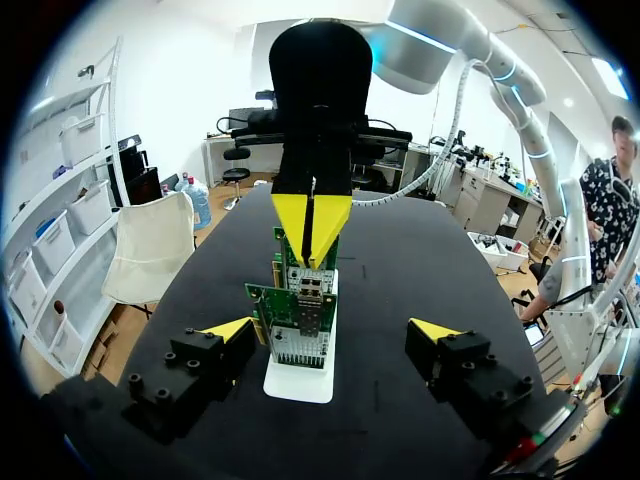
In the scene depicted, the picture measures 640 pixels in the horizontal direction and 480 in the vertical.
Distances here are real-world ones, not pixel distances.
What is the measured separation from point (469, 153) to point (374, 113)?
1.42 meters

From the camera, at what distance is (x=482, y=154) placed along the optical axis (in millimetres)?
1578

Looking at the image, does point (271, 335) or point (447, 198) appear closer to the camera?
point (271, 335)

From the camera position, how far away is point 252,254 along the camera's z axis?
0.40 meters

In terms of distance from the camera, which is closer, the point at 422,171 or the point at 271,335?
the point at 271,335

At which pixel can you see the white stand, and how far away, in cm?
(298, 382), 20.7 cm

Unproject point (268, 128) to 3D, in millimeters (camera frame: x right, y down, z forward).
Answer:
(-46, -88, 138)

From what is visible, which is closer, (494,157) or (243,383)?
(243,383)

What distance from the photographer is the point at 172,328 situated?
0.760 feet

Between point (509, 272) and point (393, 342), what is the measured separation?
2245 mm

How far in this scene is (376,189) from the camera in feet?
8.79

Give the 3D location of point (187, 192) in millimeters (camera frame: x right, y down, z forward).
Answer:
(-1272, -467, 1531)

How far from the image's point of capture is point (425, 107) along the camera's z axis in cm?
225.2

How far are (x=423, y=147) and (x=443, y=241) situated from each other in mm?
2427

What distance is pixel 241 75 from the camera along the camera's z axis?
85.94 inches

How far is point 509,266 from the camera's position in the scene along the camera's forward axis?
5.250 ft

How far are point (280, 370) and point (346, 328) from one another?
0.11m

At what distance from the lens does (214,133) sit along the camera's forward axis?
7.644ft
